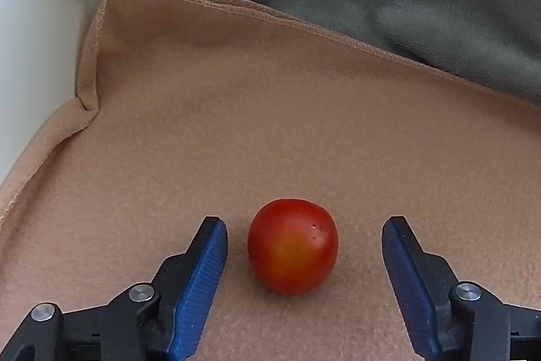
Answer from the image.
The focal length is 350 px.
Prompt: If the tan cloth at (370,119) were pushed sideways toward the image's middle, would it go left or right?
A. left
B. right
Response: A

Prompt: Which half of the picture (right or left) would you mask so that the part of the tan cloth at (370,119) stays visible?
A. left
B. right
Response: A

